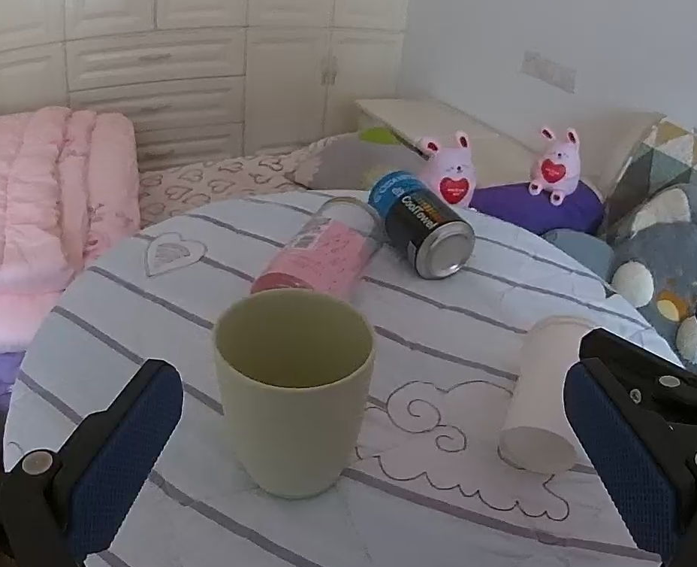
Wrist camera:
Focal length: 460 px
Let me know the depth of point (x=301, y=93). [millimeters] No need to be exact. 2026
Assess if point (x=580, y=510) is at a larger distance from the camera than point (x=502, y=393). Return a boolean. False
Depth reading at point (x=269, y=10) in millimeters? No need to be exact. 1732
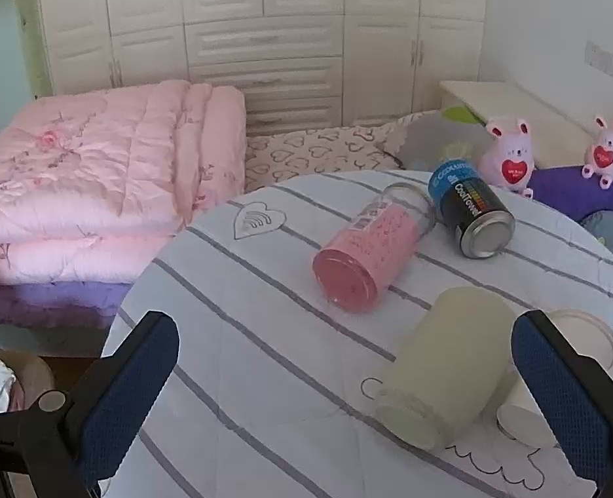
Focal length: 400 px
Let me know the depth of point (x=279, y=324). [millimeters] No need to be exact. 359
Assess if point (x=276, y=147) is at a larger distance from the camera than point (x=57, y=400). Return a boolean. True
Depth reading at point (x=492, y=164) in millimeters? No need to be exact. 744
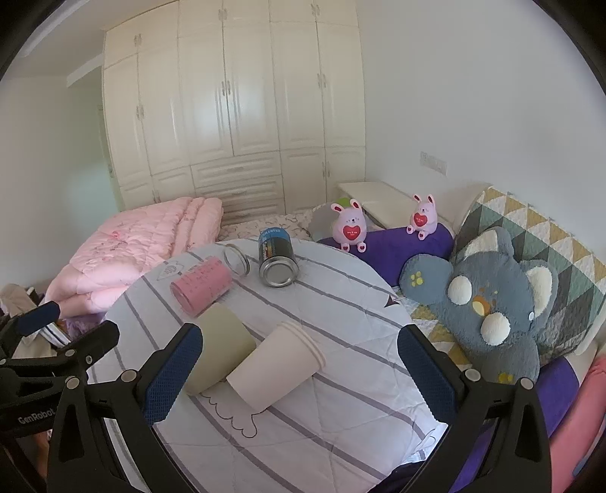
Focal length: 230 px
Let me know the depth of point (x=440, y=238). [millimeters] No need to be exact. 795
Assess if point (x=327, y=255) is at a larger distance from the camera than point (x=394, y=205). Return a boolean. False
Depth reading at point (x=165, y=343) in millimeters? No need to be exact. 305
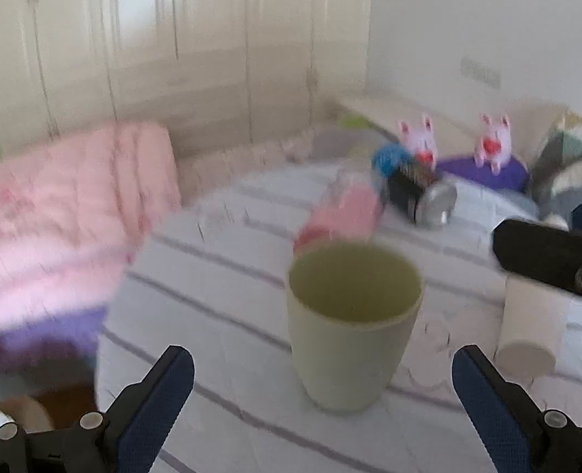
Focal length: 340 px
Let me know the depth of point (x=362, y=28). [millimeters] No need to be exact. 1870
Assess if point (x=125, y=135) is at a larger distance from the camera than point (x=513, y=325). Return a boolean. True
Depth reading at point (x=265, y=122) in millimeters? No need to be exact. 2036
